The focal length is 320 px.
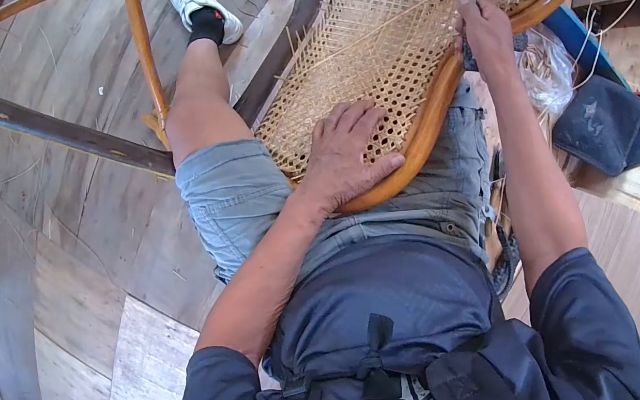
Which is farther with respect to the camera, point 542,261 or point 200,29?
point 200,29

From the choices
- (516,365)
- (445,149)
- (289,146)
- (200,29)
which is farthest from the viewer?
(200,29)

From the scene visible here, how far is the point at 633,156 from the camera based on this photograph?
42.2 cm

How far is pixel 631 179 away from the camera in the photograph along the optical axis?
0.438 metres

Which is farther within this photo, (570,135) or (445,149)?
(570,135)

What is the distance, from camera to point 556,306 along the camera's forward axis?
0.219m

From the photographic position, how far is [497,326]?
0.214 metres

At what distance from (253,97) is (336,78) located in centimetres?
14.8

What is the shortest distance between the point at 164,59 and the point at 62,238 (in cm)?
61.6

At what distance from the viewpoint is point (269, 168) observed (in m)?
0.439

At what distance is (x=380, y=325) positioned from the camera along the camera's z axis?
0.777 ft

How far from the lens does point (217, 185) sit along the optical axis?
0.404 m

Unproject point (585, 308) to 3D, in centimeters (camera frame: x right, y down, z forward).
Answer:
(22.4, 9.3, 18.8)

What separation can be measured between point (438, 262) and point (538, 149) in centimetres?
16.2

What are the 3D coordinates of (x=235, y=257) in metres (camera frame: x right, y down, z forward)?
(-0.112, 0.074, 0.403)

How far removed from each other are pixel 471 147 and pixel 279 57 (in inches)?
13.43

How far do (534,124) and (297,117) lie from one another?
0.335 meters

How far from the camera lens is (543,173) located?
268mm

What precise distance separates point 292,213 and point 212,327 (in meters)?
0.163

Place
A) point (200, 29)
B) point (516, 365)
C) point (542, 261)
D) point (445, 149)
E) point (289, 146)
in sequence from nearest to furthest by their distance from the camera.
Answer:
point (516, 365) → point (542, 261) → point (445, 149) → point (289, 146) → point (200, 29)

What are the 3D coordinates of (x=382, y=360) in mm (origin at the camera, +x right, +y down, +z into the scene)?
(50, 133, 236)

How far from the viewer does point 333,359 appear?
10.13 inches
